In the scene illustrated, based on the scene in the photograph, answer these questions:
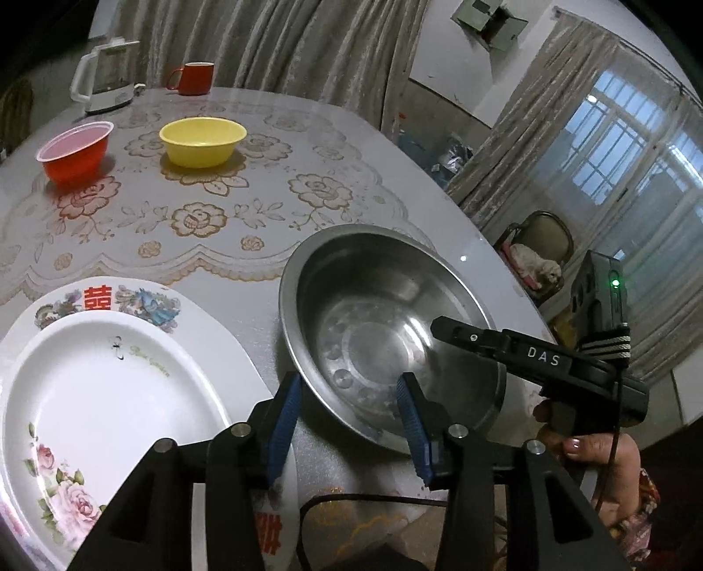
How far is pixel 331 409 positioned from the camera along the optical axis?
11.9 cm

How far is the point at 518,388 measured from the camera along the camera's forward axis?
0.261 meters

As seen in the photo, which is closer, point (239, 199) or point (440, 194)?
point (239, 199)

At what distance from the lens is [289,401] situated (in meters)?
0.101

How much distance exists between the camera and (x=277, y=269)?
8.70 inches

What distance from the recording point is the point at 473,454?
6.4cm

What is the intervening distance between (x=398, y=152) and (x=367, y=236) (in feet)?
1.718

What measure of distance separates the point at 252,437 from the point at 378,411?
4.79 inches

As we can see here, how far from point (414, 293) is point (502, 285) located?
9.72 inches

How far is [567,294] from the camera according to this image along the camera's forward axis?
1666 mm

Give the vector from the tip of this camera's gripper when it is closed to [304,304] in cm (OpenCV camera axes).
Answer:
(-2.9, -3.6, 4.1)

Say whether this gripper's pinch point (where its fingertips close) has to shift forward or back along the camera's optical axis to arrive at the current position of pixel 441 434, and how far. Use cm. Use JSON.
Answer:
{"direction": "back", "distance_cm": 5.3}

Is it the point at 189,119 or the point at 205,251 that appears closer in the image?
the point at 205,251

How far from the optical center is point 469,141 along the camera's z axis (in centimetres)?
221.0

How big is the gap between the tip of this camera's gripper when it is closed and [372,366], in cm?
7.1

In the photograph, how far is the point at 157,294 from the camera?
0.122m

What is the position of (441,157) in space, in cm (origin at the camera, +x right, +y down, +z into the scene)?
(90.7, -146.1, 225.0)

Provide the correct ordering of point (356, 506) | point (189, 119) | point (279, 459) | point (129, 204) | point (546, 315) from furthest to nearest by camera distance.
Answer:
1. point (546, 315)
2. point (189, 119)
3. point (129, 204)
4. point (356, 506)
5. point (279, 459)

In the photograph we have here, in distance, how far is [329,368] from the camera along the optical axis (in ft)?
0.609

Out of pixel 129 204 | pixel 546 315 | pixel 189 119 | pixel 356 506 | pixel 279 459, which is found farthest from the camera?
pixel 546 315

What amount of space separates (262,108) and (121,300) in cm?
58.0

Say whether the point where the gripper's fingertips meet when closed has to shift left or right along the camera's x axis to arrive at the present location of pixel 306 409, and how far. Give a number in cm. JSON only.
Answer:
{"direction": "left", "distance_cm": 2.8}

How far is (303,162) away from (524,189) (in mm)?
2260

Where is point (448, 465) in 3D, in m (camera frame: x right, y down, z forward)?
(0.030, 0.048, 0.067)

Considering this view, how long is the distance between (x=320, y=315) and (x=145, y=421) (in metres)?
0.138

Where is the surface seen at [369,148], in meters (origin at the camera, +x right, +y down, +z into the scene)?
(0.043, -0.345, 0.516)

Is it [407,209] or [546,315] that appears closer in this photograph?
[407,209]
